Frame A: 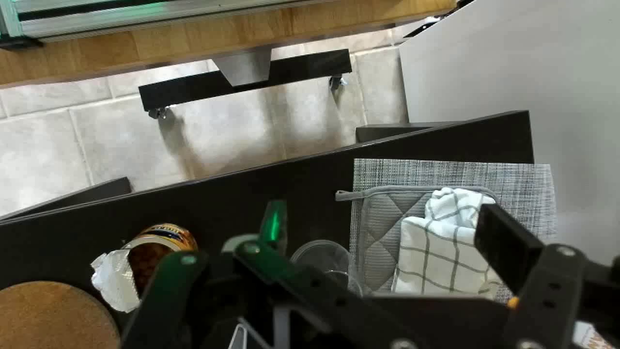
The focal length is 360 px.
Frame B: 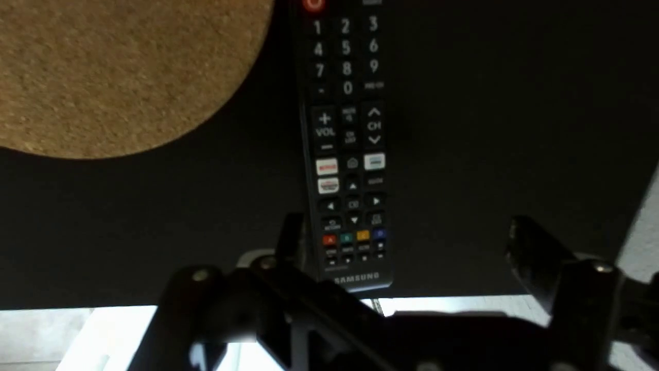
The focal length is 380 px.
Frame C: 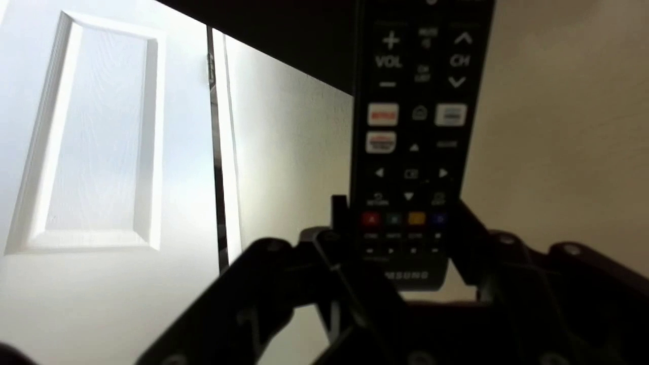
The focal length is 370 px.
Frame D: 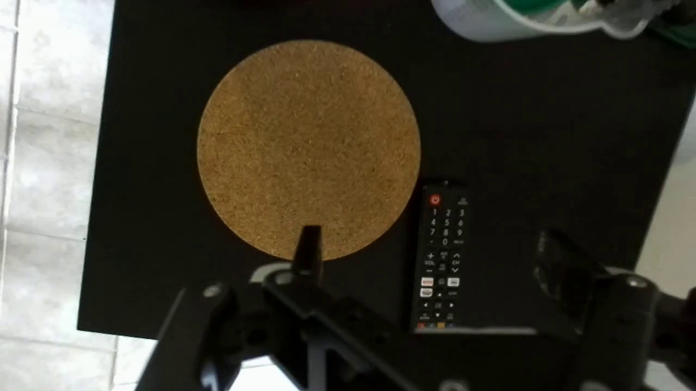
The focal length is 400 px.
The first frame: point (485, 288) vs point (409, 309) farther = Point (485, 288)
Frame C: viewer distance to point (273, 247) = 11.7 centimetres
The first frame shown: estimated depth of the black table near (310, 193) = 47.9 centimetres
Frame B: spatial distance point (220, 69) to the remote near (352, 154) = 7.2 centimetres
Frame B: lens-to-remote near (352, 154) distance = 18.1 centimetres
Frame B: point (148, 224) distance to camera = 20.1 centimetres
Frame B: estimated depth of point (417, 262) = 23.9 centimetres
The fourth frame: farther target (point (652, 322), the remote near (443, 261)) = The remote near (443, 261)
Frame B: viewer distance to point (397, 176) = 21.1 centimetres
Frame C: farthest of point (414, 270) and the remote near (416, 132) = Point (414, 270)
